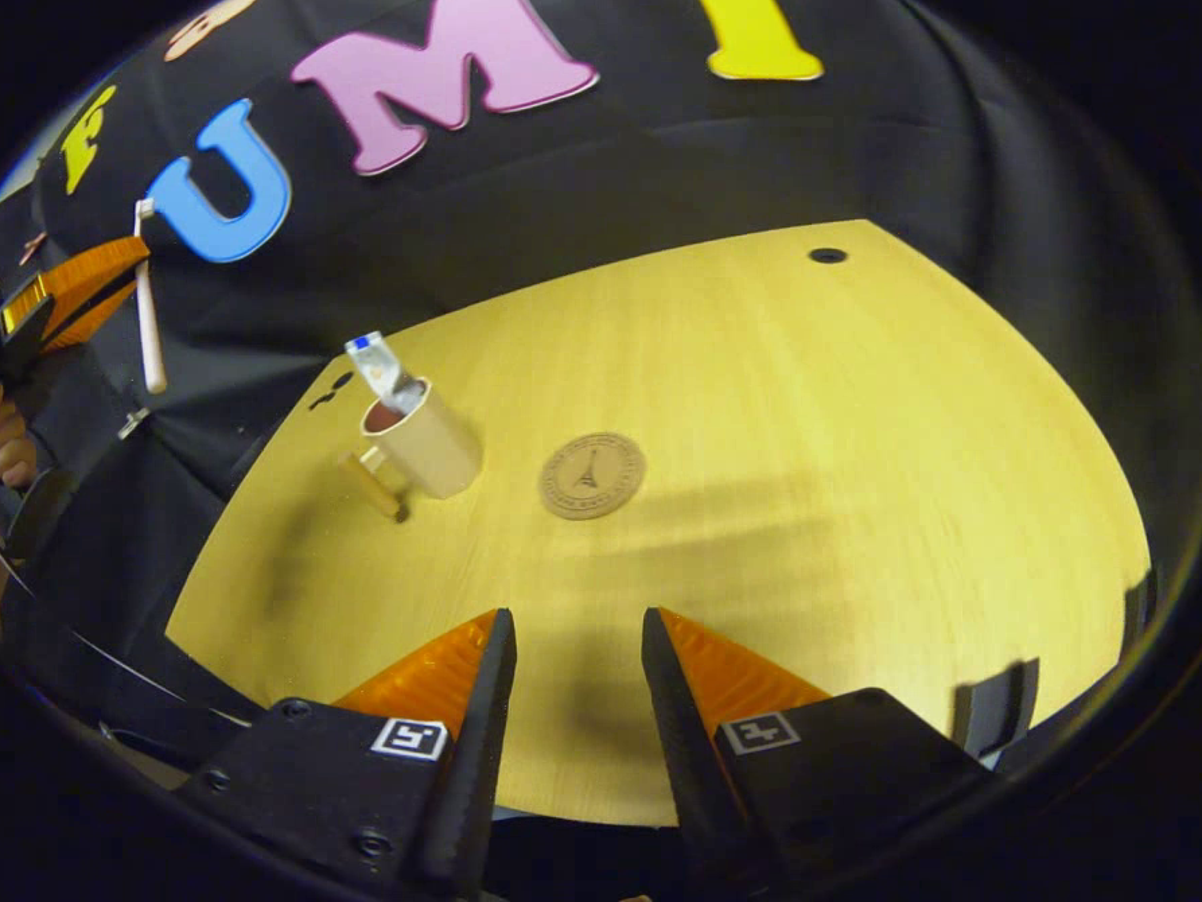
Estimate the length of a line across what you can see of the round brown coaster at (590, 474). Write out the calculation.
True span: about 9.1 cm
Edges: (542, 493), (644, 459)
Apparent span = sqrt((644 - 542)^2 + (493 - 459)^2) = 108 px
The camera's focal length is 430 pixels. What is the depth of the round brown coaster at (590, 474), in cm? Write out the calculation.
Depth = focal length * true span / apparent span = 430 * 9.1 / 108 = 36.2 cm
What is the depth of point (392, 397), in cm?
36.9
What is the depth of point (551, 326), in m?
0.593
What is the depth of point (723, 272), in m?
0.534
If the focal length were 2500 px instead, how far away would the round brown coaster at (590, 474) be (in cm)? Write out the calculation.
Depth = focal length * true span / apparent span = 2500 * 9.1 / 108 = 210.6 cm
